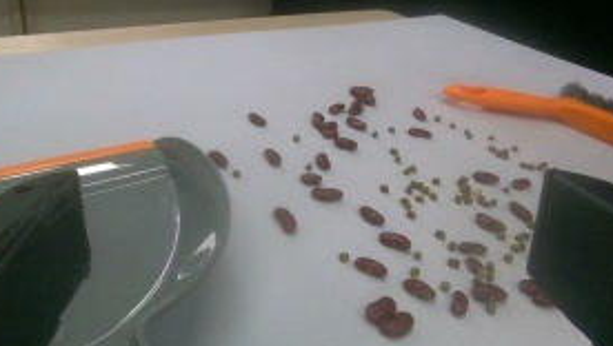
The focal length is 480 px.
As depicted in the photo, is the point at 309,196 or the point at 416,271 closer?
the point at 416,271

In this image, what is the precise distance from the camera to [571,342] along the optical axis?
8.70 inches

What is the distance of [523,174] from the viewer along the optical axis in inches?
13.55

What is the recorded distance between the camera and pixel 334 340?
196 mm

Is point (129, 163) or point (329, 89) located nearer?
point (129, 163)

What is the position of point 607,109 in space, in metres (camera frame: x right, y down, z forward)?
(0.252, -0.054, 0.428)

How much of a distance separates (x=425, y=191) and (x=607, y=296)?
21.9 centimetres

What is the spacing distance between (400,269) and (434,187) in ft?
0.28

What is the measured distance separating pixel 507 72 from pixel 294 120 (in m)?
0.31

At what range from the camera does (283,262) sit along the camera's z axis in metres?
0.23

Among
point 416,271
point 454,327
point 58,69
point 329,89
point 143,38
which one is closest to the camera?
point 454,327

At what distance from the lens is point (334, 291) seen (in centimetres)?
21.7

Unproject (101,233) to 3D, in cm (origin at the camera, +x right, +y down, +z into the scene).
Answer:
(-9.4, 2.8, 21.3)

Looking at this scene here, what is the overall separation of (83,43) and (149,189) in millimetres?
279

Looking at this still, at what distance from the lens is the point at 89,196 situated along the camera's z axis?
23.1cm

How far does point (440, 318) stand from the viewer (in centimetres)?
21.8

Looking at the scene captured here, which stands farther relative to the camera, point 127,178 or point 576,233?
point 127,178

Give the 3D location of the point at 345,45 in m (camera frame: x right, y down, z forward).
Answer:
(0.040, -0.137, 0.519)

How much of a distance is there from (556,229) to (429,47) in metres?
0.51

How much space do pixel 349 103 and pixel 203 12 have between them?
4.517 feet

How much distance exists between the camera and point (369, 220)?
26.4cm

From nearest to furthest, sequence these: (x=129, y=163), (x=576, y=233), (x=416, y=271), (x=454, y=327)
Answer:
(x=576, y=233), (x=454, y=327), (x=416, y=271), (x=129, y=163)

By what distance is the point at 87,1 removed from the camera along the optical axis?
1.37 metres
